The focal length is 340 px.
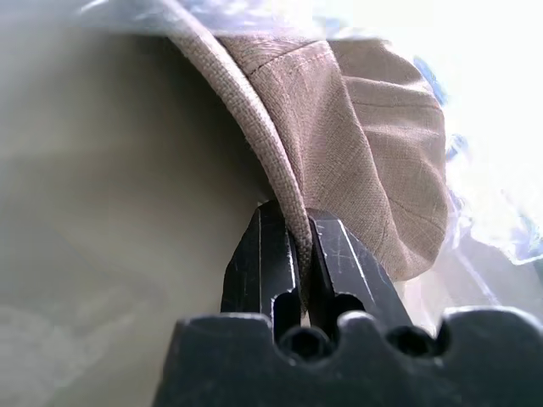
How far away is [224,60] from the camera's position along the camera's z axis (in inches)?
2.80

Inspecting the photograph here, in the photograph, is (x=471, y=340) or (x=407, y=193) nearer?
(x=471, y=340)

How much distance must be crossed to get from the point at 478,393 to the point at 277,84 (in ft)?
0.26

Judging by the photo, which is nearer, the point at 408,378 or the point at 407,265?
the point at 408,378

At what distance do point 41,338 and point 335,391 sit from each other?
8.2cm

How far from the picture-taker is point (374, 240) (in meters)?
0.12

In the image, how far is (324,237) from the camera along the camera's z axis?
7.4 centimetres

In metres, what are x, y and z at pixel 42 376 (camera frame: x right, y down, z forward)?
(-0.059, 0.046, 0.087)

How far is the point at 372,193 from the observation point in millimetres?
123

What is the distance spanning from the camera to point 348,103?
12.7 centimetres

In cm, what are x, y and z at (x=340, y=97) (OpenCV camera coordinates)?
(2.8, -4.0, 12.6)

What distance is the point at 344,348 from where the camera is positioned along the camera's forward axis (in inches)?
2.18

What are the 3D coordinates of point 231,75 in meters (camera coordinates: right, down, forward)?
(-0.008, -0.027, 0.070)

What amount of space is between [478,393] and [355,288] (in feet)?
0.08

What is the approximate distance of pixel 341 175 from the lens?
120 mm

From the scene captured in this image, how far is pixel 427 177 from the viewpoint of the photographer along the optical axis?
0.15 meters

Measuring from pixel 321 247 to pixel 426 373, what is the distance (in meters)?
0.03

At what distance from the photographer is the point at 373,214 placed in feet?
0.41

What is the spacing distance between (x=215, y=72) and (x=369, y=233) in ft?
0.27

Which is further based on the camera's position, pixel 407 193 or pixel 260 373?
pixel 407 193
